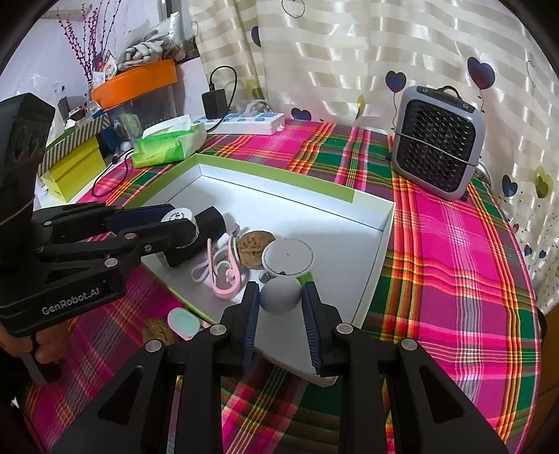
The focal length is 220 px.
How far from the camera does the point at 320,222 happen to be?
19.8 cm

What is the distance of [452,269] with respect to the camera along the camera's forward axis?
0.149 metres

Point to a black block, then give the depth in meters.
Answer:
(210, 222), 0.173 meters

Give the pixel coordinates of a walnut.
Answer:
(254, 249)

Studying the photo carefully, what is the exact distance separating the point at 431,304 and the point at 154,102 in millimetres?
684

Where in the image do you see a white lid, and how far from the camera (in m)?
(287, 257), 0.133 m

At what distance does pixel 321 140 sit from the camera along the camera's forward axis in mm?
347

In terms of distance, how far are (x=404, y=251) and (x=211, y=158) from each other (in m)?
0.234

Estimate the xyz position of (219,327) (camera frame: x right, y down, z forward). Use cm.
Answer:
(-2.3, 3.7, 7.7)

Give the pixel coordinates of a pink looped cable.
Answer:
(230, 275)

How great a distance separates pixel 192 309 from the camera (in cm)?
11.5

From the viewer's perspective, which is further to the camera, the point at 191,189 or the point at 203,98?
the point at 203,98

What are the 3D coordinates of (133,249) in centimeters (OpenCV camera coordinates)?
(-7.8, 0.8, 9.7)

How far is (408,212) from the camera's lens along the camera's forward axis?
0.206m

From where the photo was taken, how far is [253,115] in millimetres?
391

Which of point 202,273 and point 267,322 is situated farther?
point 202,273

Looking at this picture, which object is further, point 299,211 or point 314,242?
point 299,211

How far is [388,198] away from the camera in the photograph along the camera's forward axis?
22.4 centimetres

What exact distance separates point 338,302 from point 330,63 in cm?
41.3

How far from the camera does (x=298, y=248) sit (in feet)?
0.449

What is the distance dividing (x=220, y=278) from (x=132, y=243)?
0.214 feet
